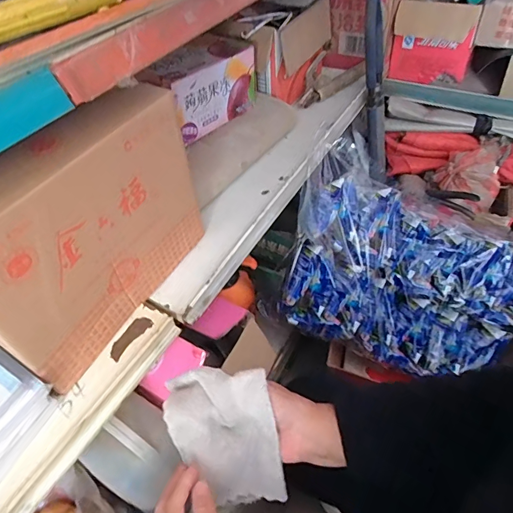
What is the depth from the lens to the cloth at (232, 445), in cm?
42.5
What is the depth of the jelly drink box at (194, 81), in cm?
84.3
